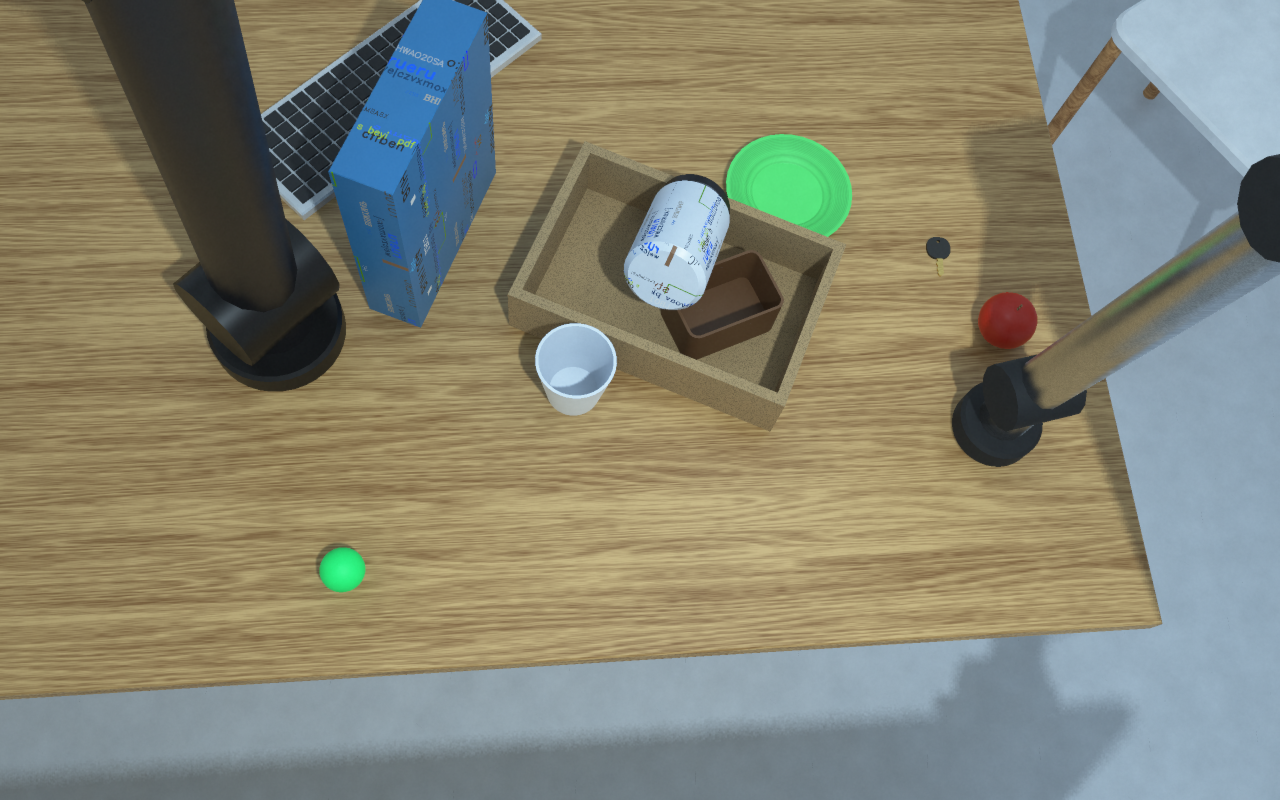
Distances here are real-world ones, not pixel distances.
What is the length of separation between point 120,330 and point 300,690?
2.701 ft

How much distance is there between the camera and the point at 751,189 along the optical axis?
1.322 meters

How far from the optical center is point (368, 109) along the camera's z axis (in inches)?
39.59

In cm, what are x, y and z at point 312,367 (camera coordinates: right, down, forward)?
(-33.0, -3.3, 117.1)

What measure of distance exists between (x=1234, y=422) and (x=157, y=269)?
1858mm

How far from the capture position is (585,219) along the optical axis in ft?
4.237

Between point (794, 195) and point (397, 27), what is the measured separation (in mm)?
498

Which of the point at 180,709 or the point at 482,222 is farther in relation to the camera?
the point at 180,709

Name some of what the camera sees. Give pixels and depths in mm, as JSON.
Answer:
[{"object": "jar", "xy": [678, 242], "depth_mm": 1116}, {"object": "box", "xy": [419, 159], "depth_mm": 1015}]

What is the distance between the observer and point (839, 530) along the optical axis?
1.191 m

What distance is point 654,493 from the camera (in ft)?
3.898

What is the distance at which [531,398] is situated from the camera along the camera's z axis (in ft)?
3.981

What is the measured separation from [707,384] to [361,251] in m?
0.364

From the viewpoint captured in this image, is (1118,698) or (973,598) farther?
(1118,698)

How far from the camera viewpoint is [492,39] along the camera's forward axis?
1.350 meters

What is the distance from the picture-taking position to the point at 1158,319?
0.891 meters

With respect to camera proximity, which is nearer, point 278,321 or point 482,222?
point 278,321

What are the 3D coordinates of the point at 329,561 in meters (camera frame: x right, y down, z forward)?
(-0.293, 0.152, 1.094)
